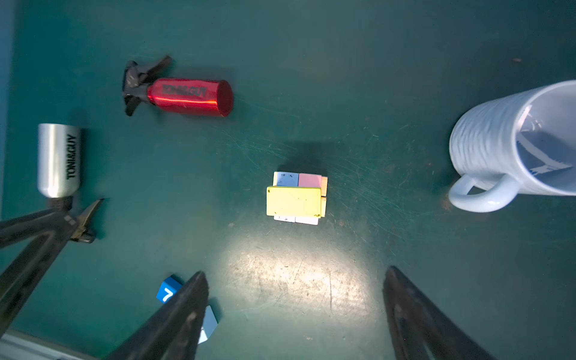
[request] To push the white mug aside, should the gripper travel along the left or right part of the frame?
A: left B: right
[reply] B
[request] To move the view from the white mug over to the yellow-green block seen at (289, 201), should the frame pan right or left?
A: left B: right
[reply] A
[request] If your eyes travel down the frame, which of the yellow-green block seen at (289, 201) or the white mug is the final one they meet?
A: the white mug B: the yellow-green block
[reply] B
